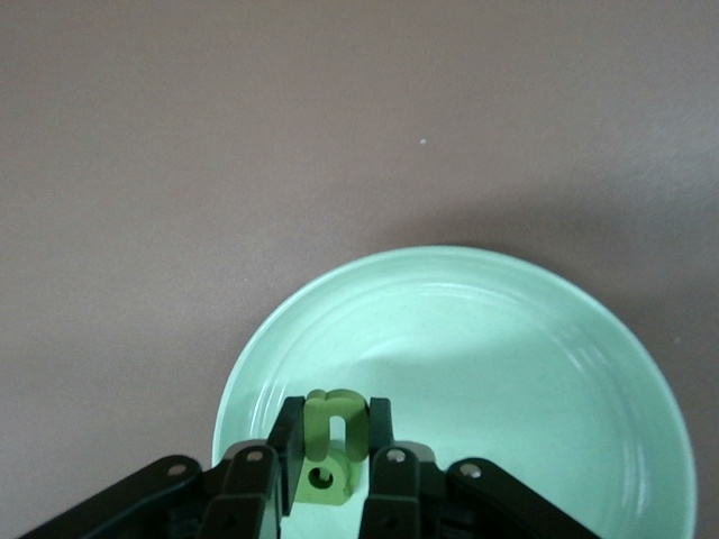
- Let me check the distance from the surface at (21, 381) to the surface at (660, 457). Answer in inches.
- Taking depth into account, the surface at (21, 381) and the surface at (660, 457) are 12.5 inches apart.
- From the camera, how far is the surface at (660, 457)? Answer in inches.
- Relative to the camera, the surface at (660, 457) sits at a depth of 6.8 inches.
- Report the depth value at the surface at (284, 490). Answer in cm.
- The distance between the lens and the surface at (284, 490) is 12.6 centimetres.
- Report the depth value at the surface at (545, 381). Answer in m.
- Along the camera's viewing axis, the surface at (545, 381) is 0.194 metres out.
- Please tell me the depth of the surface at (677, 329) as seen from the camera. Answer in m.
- The camera sees the surface at (677, 329) at a depth of 0.191 metres.
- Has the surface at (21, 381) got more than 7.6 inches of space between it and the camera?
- yes
